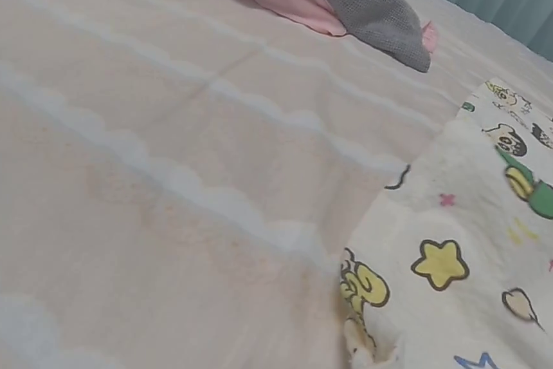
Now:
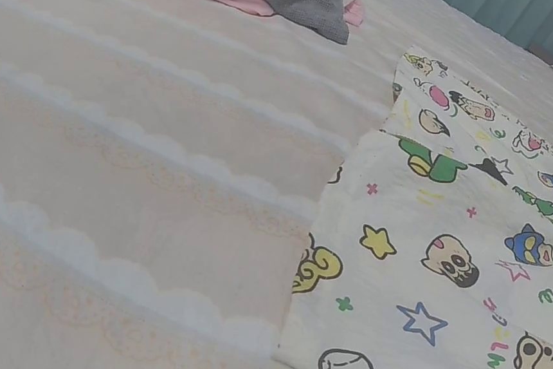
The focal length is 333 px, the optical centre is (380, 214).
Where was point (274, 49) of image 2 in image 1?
[354, 75]
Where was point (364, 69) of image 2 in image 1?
[453, 103]
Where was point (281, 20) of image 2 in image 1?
[355, 42]
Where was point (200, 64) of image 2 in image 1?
[271, 89]
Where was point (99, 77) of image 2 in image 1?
[142, 100]
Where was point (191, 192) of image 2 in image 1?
[277, 283]
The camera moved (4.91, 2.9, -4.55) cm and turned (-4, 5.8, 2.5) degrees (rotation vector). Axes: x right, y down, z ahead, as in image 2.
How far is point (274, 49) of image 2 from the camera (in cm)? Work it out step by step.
Same point in image 1: (354, 75)
Lens distortion: too large to triangulate
Estimated depth ≈ 28.7 cm
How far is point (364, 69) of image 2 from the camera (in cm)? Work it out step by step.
Same point in image 1: (453, 103)
Lens distortion: too large to triangulate
Estimated depth ≈ 33.4 cm
